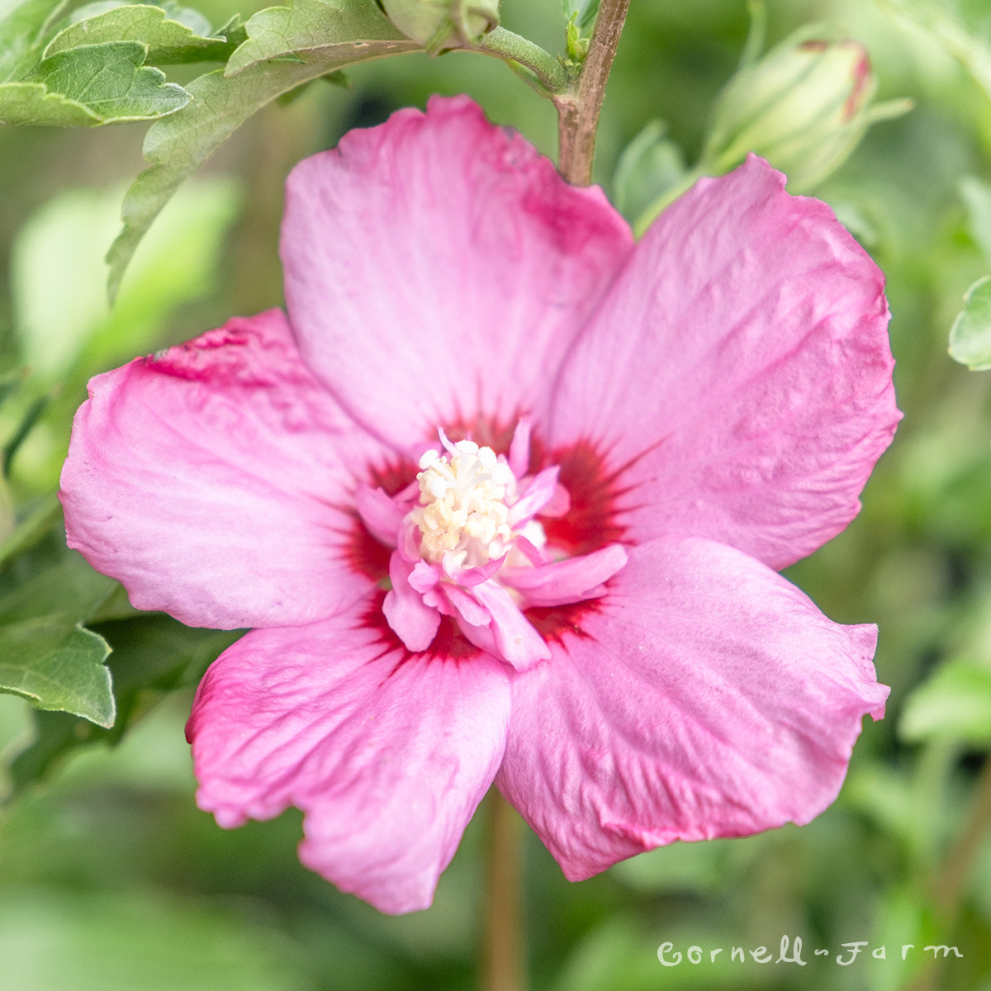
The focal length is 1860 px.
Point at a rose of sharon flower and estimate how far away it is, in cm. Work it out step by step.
Location: (507, 509)
Edges: (133, 598), (893, 407)
Size in the image = sqrt((893 - 133)^2 + (598 - 407)^2) = 784 px
Physical size: about 8.1 cm
Distance from the camera = focal length * physical size / size in the image = 1860 * 8.1 / 784 = 19.2 cm
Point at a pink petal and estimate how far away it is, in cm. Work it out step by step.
Location: (737, 371)
Edges: (715, 537), (763, 163)
Size in the image = sqrt((763 - 715)^2 + (537 - 163)^2) = 377 px
Physical size: about 3.9 cm
Distance from the camera = focal length * physical size / size in the image = 1860 * 3.9 / 377 = 19.2 cm
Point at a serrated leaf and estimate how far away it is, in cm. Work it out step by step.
Location: (214, 128)
Edges: (107, 256), (368, 3)
Size in the image = sqrt((368 - 107)^2 + (256 - 3)^2) = 363 px
Physical size: about 3.6 cm
Distance from the camera = focal length * physical size / size in the image = 1860 * 3.6 / 363 = 18.4 cm
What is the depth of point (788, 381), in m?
0.19
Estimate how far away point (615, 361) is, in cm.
20.1
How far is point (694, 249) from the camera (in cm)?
19.3
